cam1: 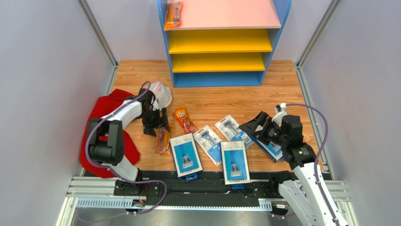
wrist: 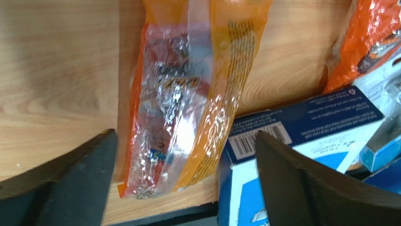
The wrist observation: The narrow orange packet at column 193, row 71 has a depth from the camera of 0.130 metres.
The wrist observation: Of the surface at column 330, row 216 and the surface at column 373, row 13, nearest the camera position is the surface at column 330, row 216.
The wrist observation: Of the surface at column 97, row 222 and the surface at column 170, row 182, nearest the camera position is the surface at column 97, row 222.
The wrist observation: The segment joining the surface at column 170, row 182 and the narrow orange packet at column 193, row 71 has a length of 0.087 metres.
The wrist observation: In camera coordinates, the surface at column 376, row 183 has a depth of 0.367 metres.
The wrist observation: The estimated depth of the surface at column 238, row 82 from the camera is 0.148 metres.
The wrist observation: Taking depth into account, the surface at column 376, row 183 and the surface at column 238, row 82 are 0.315 metres apart.
